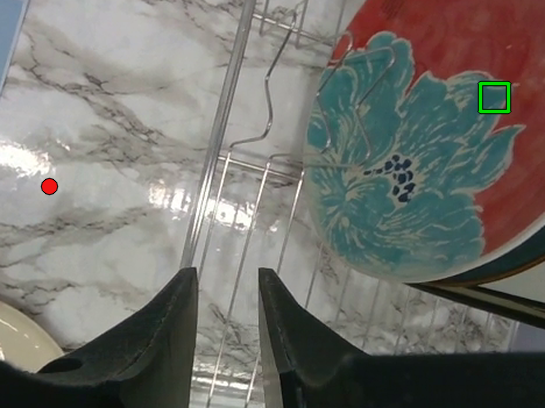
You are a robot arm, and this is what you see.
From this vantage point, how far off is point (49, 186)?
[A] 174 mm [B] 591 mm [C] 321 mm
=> [C] 321 mm
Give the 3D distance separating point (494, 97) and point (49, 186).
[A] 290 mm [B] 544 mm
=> [A] 290 mm
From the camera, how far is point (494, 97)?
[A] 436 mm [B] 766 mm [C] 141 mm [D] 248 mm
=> [D] 248 mm
